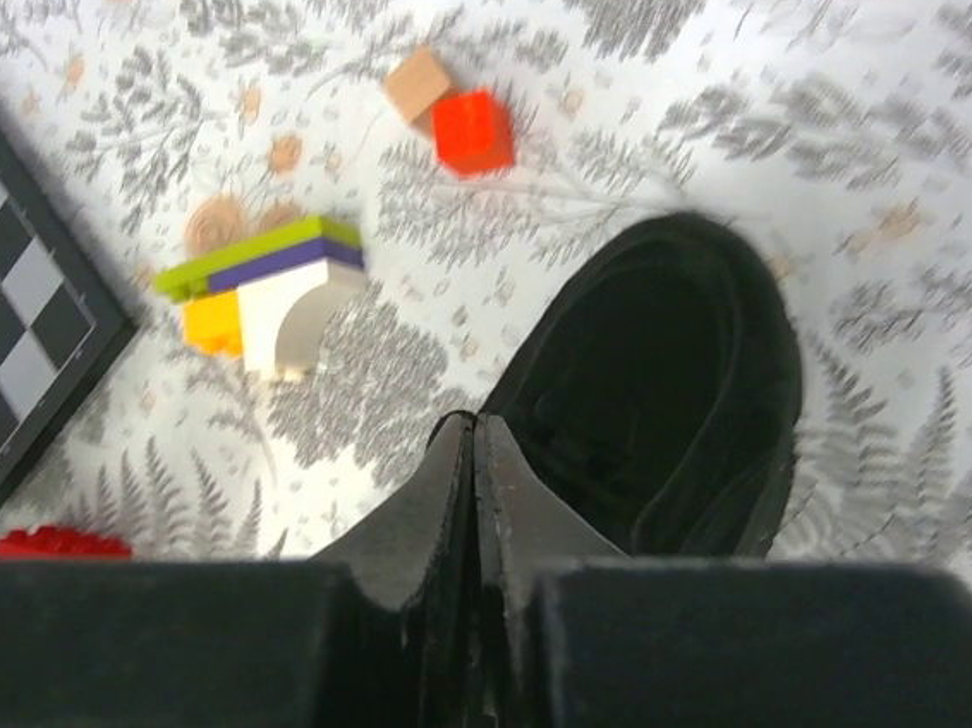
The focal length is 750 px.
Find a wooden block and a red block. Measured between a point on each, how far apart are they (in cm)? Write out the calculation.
Wooden block: at (419, 84), depth ≈ 30.9 cm
Red block: at (469, 117), depth ≈ 29.8 cm
Offset in the image plane ≈ 2.7 cm
Depth offset = 30.9 - 29.8 = 1.1 cm
Total distance = √(offset in the image plane² + depth offset²) = √(2.7² + 1.1²) = 2.9 cm
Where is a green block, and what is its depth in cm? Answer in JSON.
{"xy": [181, 282], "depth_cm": 34.0}
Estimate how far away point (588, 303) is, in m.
0.234
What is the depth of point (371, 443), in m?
0.330
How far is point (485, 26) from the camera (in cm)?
32.7
